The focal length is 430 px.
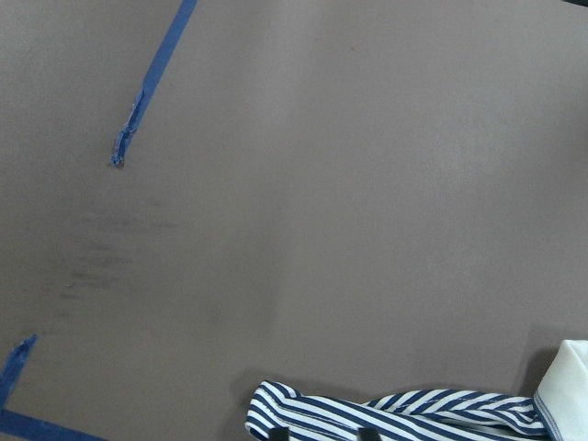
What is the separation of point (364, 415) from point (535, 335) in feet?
0.390

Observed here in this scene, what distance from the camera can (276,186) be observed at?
0.270 meters

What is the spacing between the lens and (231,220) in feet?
0.851

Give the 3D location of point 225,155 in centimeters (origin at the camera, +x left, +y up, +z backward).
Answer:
(4.4, 4.3, -27.2)

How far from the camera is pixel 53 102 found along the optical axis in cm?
26.9

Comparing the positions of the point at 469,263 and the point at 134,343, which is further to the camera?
the point at 469,263

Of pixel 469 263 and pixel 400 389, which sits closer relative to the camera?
pixel 400 389

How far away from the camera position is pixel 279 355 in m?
0.238

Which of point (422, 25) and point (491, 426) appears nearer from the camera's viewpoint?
point (491, 426)

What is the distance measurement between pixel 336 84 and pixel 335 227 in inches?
4.16

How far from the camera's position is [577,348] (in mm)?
247

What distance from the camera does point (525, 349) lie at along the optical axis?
0.256 m

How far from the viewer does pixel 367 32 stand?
31.7 cm

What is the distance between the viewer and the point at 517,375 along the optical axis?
0.822 ft

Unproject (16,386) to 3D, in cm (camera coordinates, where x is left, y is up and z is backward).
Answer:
(14.2, -8.4, -21.8)

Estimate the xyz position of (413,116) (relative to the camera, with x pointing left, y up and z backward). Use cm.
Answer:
(-8.4, 7.5, -29.9)

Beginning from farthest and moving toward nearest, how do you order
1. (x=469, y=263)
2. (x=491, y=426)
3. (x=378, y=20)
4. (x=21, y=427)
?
(x=378, y=20)
(x=469, y=263)
(x=491, y=426)
(x=21, y=427)

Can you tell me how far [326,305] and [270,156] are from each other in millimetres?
101

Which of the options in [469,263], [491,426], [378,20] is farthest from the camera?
[378,20]

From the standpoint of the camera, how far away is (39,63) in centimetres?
27.6

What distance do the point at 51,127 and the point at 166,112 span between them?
2.74 inches

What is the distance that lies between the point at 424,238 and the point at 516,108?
0.130 m

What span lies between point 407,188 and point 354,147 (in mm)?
45
